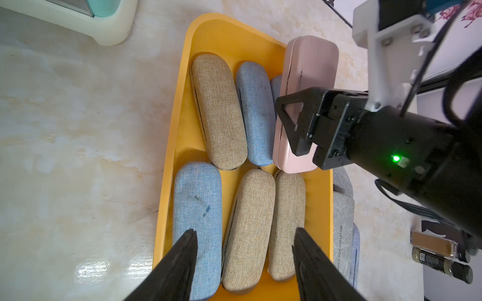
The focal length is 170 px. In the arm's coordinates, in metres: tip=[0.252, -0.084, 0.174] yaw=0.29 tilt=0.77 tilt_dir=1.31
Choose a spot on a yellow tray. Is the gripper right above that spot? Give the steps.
Yellow tray: pixel (216, 34)
Where the gripper would land: (195, 205)
Gap right in the picture ≈ 0.016 m
Gap up in the picture ≈ 0.212 m
Picture right, in the arm's axes = (cos(yaw), sin(yaw)) = (cos(0.29), sin(0.29)) = (0.958, 0.286)
Picture up, in the arm's axes = (-sin(yaw), cos(yaw)) = (-0.286, 0.958)
Move = gap right × picture right + gap up × picture up = 0.016 × (0.958, 0.286) + 0.212 × (-0.286, 0.958) = (-0.045, 0.208) m
Goal = tip + move = (0.252, -0.084) + (-0.045, 0.208) = (0.207, 0.124) m
Length of the move = √((-0.045)² + 0.208²) = 0.213 m
Lined up (within 0.02 m)? 0.213 ≥ 0.02, so no
